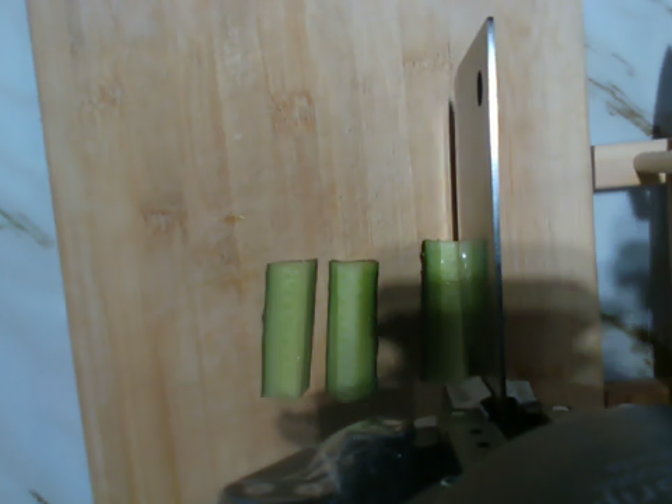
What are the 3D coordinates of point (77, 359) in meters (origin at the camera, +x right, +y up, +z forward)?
(-0.114, -0.048, 0.290)

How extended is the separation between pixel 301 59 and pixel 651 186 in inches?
6.71

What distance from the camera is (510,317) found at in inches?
10.95

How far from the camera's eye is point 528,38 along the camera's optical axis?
0.872 feet

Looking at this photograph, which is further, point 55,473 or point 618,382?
point 55,473

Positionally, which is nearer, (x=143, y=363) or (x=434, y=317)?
(x=434, y=317)

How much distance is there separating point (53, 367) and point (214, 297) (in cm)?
9.0

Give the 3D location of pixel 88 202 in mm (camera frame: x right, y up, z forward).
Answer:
(-107, 21, 284)

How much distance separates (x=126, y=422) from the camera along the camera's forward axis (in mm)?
292

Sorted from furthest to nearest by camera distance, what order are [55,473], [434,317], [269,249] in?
[55,473], [269,249], [434,317]

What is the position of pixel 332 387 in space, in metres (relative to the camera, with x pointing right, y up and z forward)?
(-0.001, -0.059, 0.277)

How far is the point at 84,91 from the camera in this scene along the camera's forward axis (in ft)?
0.917

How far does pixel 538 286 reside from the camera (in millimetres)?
276

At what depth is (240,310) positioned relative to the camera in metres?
0.285

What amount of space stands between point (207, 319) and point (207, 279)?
0.018m

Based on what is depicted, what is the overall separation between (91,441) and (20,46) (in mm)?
180

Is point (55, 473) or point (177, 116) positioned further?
point (55, 473)

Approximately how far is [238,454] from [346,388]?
0.061m

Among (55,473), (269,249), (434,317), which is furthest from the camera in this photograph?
(55,473)

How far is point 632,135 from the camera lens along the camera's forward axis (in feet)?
0.942

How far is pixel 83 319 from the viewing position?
0.946 ft

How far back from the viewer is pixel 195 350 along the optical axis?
28.8 centimetres

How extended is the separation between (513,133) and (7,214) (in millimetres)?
233
